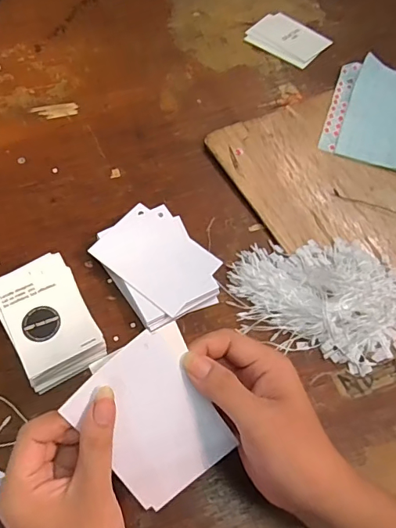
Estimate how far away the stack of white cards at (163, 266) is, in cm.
41.0
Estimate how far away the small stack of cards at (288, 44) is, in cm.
57.9
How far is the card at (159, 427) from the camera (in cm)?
28.9
